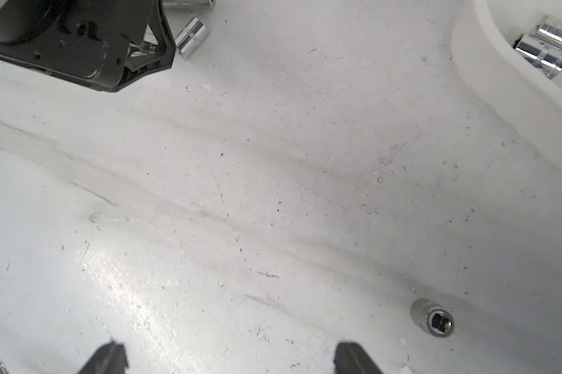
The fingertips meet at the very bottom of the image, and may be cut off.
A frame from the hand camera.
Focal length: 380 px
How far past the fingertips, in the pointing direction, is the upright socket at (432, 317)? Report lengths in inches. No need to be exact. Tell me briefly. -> Close to 3 in.
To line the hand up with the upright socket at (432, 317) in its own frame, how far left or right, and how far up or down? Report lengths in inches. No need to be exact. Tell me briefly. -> It's 4 in right and 3 in down.
